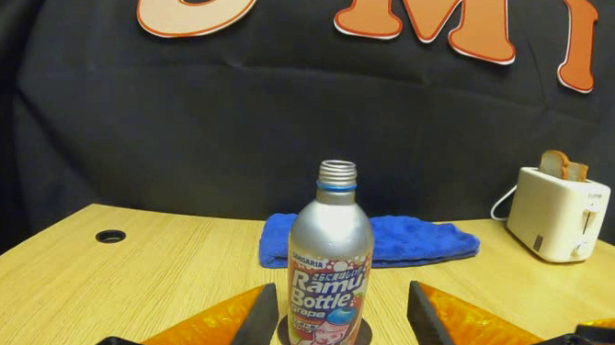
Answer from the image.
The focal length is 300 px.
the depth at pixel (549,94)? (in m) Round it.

0.46 m

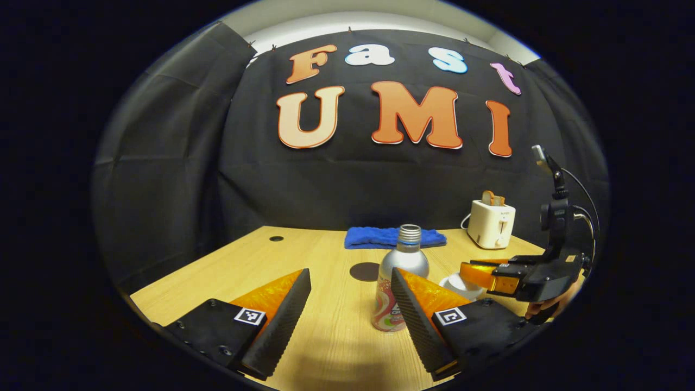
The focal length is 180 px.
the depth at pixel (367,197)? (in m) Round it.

0.64 m

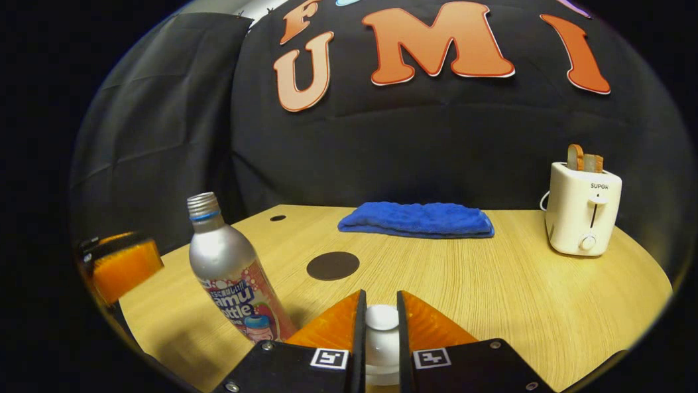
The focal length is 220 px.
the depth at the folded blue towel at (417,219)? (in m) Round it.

0.45 m

